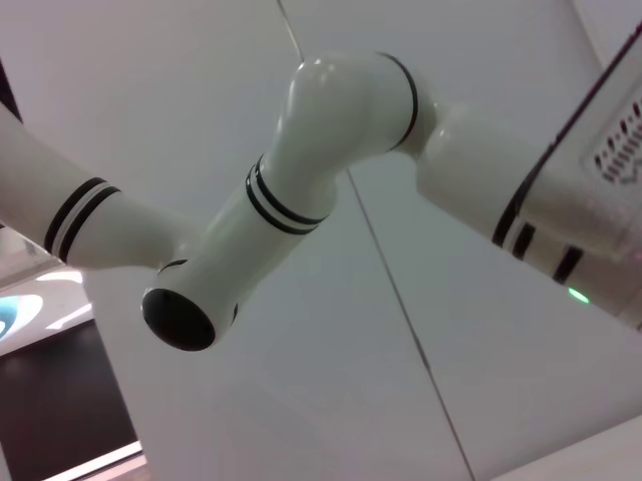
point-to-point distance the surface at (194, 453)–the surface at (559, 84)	71.0 centimeters
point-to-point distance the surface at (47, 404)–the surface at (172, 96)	190.3 centimeters
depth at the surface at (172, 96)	83.1 centimeters
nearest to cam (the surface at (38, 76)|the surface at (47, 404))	The surface at (38, 76)
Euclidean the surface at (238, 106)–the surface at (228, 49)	7.9 centimeters
